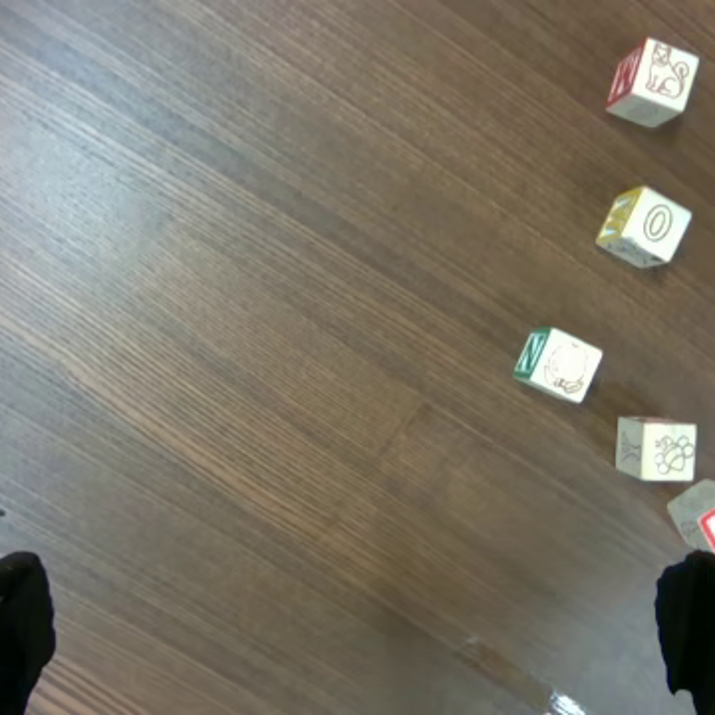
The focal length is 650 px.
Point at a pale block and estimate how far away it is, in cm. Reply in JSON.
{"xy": [654, 78], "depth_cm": 32.9}
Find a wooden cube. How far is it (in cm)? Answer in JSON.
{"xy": [557, 364], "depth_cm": 32.8}
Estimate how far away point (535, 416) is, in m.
0.359
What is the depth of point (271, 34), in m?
0.337
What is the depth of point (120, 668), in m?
0.337
